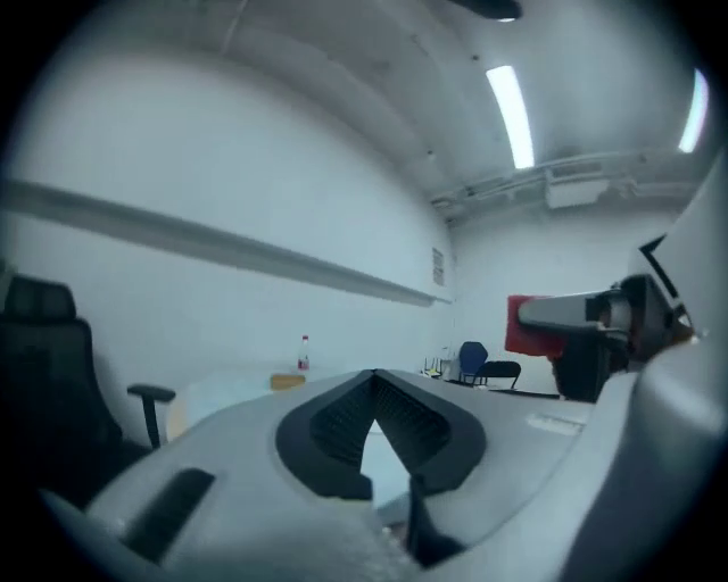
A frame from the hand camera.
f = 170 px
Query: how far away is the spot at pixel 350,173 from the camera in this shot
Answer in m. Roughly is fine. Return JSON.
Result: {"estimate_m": 1.40}
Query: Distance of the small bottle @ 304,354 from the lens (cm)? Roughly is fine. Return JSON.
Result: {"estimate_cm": 94}
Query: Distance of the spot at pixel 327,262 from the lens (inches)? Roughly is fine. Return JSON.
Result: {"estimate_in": 47}
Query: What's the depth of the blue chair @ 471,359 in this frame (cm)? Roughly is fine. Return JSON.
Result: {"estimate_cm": 208}
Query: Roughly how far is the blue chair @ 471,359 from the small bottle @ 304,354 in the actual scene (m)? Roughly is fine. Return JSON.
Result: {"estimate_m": 2.22}
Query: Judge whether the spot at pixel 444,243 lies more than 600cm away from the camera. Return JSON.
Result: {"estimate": false}
